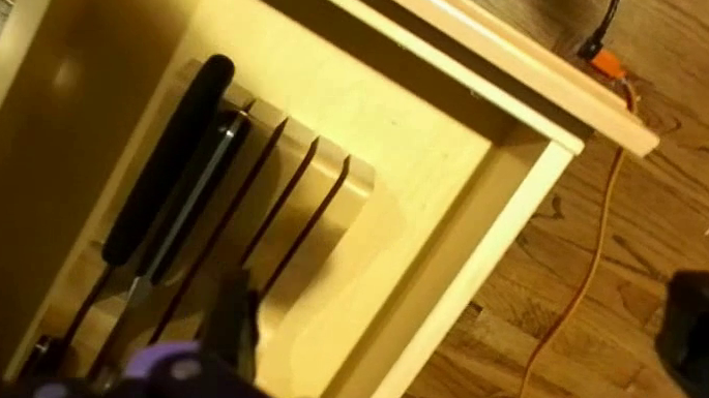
[request] Point to the slotted wooden tray.
[reply] <296, 176>
[request] Depth of the point at <410, 146> from the viewer, in centimeters? Round it.
[reply] 49
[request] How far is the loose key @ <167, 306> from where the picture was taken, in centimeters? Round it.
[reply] not in view
